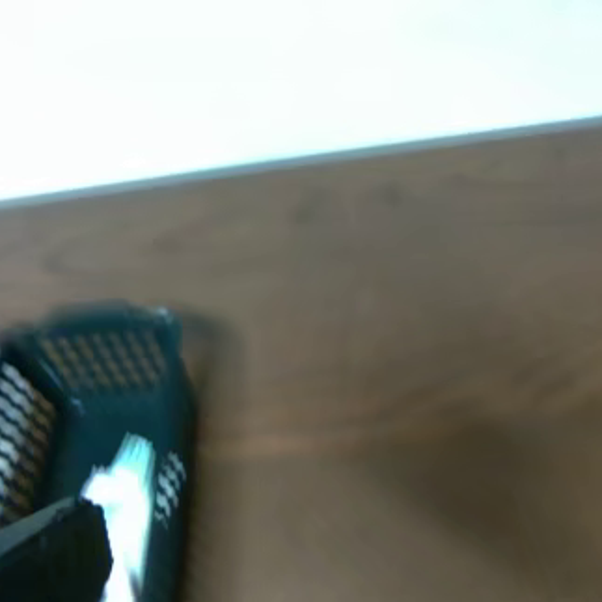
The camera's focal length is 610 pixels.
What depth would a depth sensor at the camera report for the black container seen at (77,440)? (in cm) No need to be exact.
45 cm from the camera.
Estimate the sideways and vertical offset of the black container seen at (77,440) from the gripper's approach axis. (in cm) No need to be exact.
The sideways and vertical offset from the gripper's axis to the black container seen at (77,440) is 23 cm to the left and 19 cm down.
